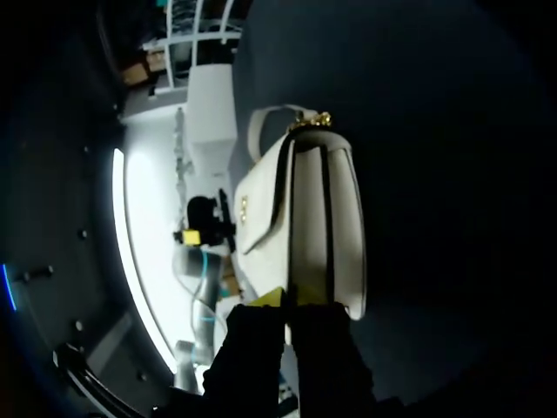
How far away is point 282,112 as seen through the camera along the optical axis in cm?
19.7

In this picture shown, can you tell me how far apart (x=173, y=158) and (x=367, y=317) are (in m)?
3.208

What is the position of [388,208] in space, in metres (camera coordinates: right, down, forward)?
(0.058, -0.005, 0.096)

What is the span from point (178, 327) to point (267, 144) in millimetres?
3394

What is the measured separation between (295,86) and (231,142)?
1.289ft

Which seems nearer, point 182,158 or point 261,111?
point 261,111

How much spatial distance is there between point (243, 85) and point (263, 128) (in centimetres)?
20.0

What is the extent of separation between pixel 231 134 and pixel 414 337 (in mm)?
549

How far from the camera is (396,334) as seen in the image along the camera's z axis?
0.304 feet

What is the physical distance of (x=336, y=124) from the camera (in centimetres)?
12.1

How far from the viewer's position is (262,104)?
25.3 centimetres

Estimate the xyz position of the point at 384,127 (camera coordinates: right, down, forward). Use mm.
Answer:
(54, -50, 85)

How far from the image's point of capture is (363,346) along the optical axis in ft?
0.414

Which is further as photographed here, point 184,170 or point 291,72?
point 184,170

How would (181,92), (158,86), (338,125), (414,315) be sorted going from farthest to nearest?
(181,92), (158,86), (338,125), (414,315)

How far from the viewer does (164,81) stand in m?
2.115

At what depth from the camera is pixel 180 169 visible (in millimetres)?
1867

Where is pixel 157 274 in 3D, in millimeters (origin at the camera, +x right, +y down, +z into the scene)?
(-2055, 910, 2283)

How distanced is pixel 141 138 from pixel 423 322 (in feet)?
12.092

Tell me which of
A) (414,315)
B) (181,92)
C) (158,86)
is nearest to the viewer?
(414,315)

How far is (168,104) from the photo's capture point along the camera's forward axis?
7.820ft

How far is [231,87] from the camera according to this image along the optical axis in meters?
0.461
